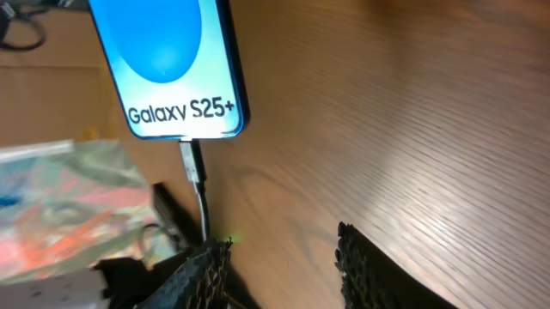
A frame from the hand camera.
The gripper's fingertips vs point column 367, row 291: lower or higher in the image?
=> Higher.
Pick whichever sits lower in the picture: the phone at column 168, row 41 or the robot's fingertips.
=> The robot's fingertips.
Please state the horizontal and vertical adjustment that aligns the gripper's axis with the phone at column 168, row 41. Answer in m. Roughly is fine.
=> 0.04 meters to the left, 0.07 meters up.
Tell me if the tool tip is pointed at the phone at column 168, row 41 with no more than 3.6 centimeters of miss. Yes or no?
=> No.
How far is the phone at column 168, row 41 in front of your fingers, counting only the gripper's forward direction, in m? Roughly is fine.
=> 0.06 meters.
